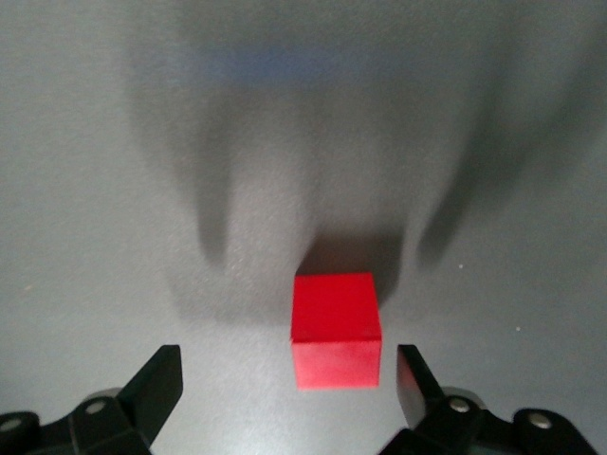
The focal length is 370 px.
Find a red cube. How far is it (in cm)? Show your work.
Location: (336, 329)
Edge pixels: (336, 274), (336, 388)
Span in pixels = 388 - 274 = 114 px
True span ~ 4.8 cm
Depth = focal length * true span / span in pixels = 370 * 4.8 / 114 = 15.6 cm
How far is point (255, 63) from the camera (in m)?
0.117
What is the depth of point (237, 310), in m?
0.186
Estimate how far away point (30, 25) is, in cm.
11.2
